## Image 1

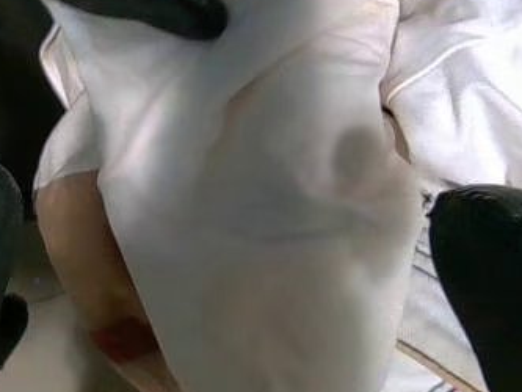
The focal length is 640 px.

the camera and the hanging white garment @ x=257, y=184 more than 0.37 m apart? No.
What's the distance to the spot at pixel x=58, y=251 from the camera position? Around 0.229 m.
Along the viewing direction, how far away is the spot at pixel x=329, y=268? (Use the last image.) Around 0.182 m.
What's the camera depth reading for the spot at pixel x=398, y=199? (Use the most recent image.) Around 0.185 m.
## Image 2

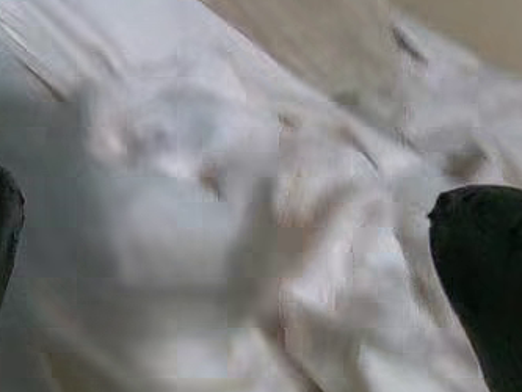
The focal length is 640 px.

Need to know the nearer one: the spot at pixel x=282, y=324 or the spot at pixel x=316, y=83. The spot at pixel x=282, y=324.
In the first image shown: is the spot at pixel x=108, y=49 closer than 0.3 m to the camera Yes.
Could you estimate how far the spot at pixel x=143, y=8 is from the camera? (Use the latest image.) Around 0.271 m.
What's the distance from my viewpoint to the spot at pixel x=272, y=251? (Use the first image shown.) Around 0.185 m.
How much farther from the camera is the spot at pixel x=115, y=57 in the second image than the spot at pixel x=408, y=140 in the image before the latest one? 0.059 m.
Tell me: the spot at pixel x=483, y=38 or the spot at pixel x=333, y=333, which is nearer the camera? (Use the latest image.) The spot at pixel x=333, y=333.
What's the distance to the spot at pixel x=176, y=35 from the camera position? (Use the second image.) Around 0.270 m.
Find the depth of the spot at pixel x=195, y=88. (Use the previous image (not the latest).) Around 0.193 m.
